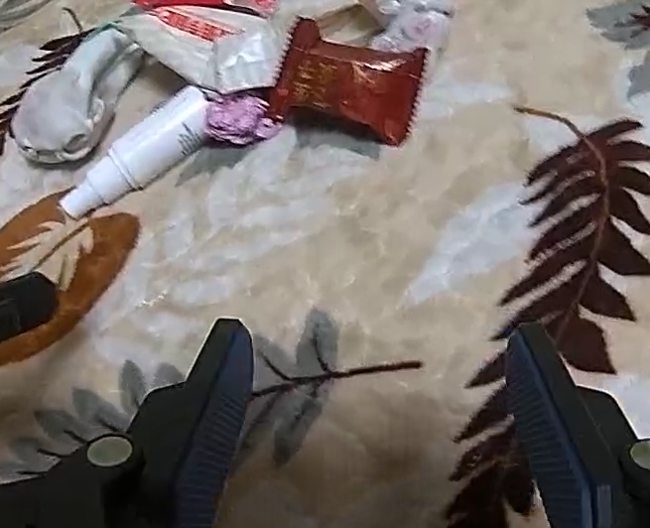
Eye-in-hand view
Give the depth of the spot at <575, 340> relative to the camera. Report lengths in centimeters. Reply in plain English.

The depth of the spot at <575, 340> is 19.5 centimeters.

Depth reading at the spot at <258, 316>? Report lengths in centimeters. Reply in plain English.

The camera sees the spot at <258, 316> at a depth of 24.0 centimeters.

Is distance camera to the spot at <415, 469> smaller than 10 centimeters? Return a boolean.

false

From the camera's point of view, which is nearer: the spot at <519, 104> or the spot at <243, 458>? Reply in plain English.

Weighing the spot at <519, 104> against the spot at <243, 458> for camera distance, the nearer is the spot at <243, 458>.

